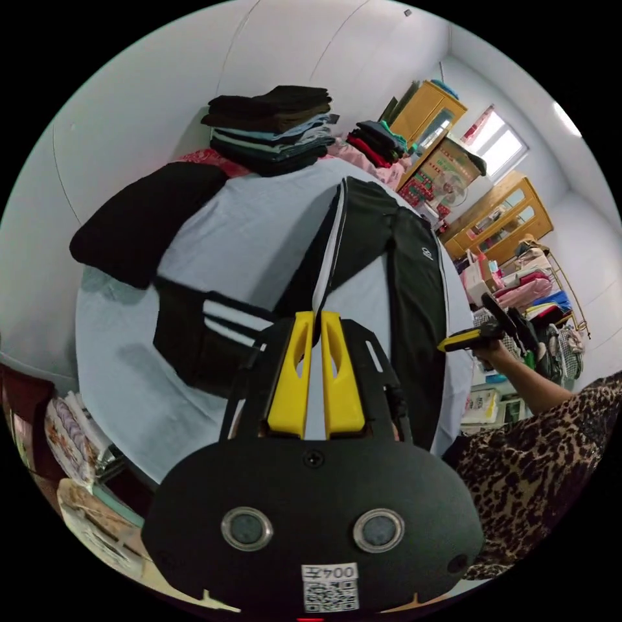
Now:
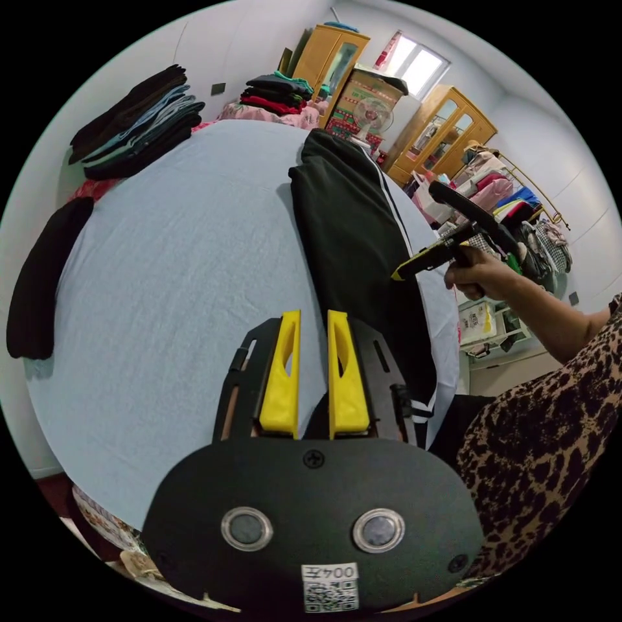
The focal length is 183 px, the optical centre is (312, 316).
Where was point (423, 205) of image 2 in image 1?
[467, 285]
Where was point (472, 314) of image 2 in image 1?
[479, 398]
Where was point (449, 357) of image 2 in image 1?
[454, 415]
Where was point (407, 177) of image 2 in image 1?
[461, 253]
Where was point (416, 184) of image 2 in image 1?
[467, 263]
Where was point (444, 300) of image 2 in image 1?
[463, 373]
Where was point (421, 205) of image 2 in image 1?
[466, 283]
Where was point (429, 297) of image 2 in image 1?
[454, 368]
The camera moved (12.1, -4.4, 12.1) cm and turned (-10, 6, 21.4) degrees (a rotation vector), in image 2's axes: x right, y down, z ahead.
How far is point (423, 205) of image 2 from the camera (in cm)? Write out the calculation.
Match in image 1: (467, 285)
Lens distortion: too large to triangulate
Estimated depth ≈ 194.1 cm
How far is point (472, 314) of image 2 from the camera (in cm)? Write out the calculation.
Match in image 1: (479, 398)
Lens distortion: too large to triangulate
Estimated depth ≈ 142.0 cm
